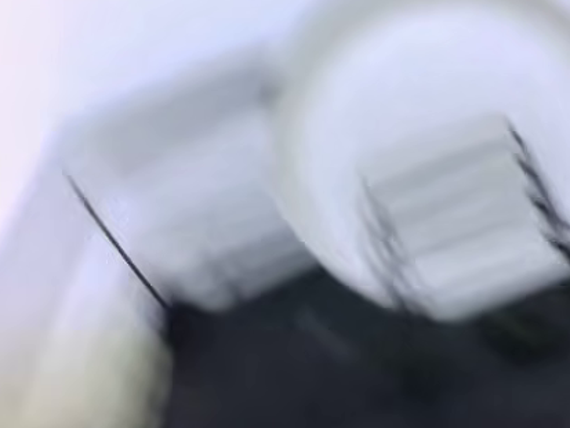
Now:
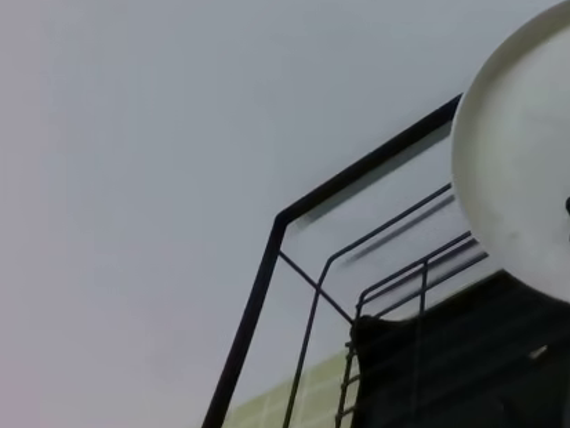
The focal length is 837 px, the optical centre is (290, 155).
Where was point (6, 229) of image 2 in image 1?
out of view
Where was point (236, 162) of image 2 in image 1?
[38, 54]
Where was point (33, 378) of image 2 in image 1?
out of view
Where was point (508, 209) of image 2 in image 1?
[307, 151]
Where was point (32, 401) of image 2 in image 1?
out of view
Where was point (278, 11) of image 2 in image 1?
out of view
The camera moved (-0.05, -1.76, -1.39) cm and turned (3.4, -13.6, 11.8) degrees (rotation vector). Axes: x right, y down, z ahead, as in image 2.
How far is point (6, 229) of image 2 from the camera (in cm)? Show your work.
Same point in image 1: out of view, so can't triangulate
Estimated depth: about 72.6 cm
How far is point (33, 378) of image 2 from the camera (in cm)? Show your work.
Same point in image 1: out of view, so can't triangulate
Estimated depth: about 81.2 cm
